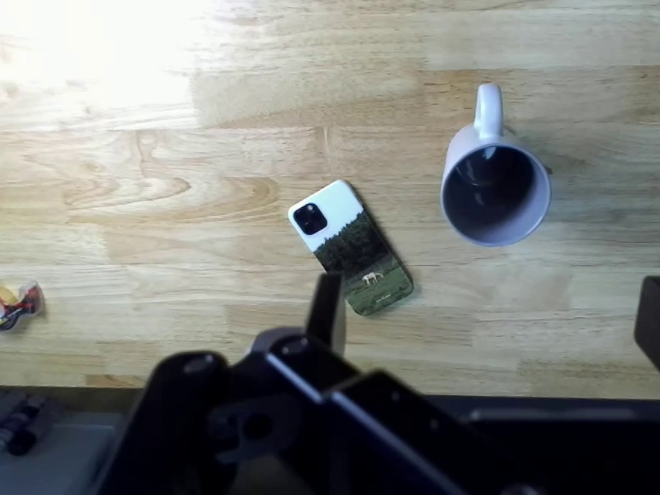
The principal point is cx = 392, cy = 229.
- Measured from the camera, what are the coordinates of the phone along x right, y down, z forward? Please use cm.
= (-4.2, 1.9, 57.8)
